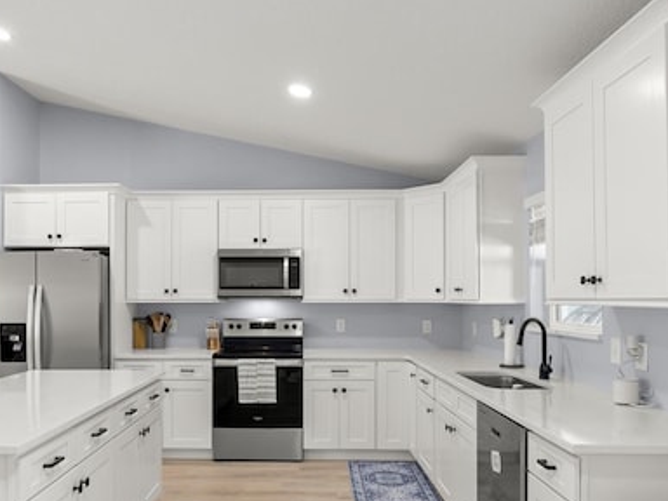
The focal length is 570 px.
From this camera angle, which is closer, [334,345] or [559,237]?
[559,237]

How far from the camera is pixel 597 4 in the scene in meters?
2.41

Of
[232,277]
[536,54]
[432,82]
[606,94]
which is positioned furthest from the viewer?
[232,277]

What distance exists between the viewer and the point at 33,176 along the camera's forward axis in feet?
17.3

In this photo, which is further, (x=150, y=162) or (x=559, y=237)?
(x=150, y=162)

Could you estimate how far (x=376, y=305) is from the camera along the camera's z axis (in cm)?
546

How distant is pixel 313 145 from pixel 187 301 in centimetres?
181

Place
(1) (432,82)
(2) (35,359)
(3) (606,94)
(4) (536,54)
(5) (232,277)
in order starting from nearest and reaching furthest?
(3) (606,94)
(4) (536,54)
(1) (432,82)
(2) (35,359)
(5) (232,277)

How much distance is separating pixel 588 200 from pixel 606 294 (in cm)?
40

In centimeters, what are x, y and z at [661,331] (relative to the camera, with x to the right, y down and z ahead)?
(141, 36, 256)

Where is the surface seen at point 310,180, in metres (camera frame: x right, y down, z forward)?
(-0.24, -0.66, 5.51)

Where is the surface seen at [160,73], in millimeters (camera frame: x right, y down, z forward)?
(-1245, -1253, 4085)

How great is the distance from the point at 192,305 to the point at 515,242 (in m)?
2.93

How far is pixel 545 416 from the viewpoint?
7.64ft

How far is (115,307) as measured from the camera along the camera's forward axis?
4631 mm

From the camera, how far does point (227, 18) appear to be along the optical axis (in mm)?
3074

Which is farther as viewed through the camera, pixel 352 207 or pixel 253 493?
pixel 352 207

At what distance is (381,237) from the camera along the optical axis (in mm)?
5142

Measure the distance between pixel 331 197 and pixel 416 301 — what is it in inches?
47.0

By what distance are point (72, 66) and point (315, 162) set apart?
7.43ft

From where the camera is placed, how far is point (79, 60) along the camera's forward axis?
4130 millimetres

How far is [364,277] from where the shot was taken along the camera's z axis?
512cm

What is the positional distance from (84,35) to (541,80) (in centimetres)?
279
